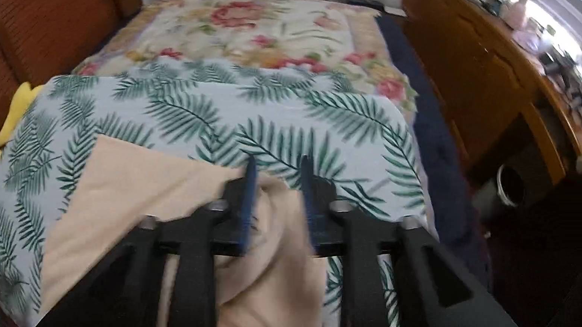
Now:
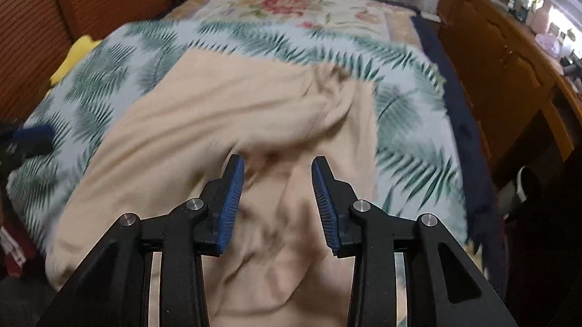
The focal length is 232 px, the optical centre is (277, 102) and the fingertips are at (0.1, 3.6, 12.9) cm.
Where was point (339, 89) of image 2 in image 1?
[271, 212]
